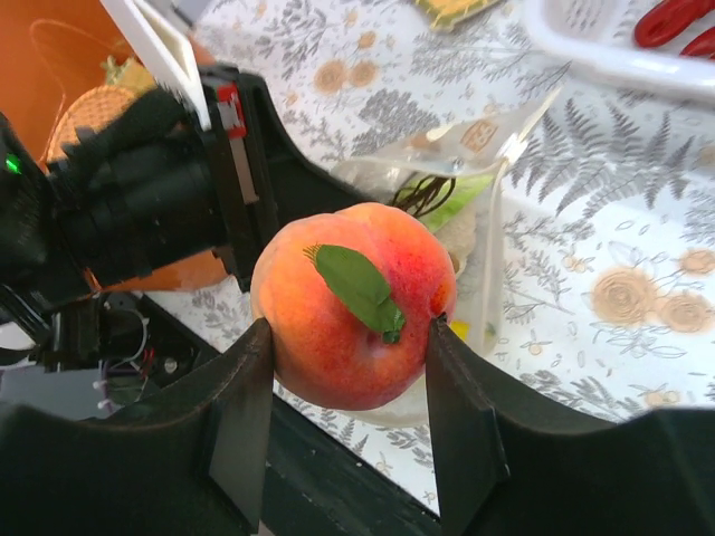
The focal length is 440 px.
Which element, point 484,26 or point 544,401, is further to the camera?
point 484,26

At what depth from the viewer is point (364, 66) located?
470 mm

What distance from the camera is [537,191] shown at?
0.377 metres

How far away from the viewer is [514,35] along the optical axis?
1.320 feet

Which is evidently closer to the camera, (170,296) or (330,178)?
(330,178)

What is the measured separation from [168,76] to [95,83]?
1.897 ft

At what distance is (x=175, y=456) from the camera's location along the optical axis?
5.7cm

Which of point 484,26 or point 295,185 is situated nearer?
point 295,185

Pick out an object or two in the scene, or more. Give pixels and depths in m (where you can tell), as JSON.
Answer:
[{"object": "bag", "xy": [469, 201]}, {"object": "red-orange peach", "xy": [352, 302], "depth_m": 0.124}]

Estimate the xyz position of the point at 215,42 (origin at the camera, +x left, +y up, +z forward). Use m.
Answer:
(0.190, 0.305, 0.578)

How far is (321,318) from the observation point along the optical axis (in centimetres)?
12.8

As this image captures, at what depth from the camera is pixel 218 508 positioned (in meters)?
0.075

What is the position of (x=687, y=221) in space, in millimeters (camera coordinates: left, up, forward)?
(-249, 39, 327)

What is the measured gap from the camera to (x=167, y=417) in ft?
0.228

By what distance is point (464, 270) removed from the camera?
392mm

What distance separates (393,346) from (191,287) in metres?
0.401

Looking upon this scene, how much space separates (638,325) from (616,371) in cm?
3.9

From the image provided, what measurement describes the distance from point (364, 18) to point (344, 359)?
0.461m
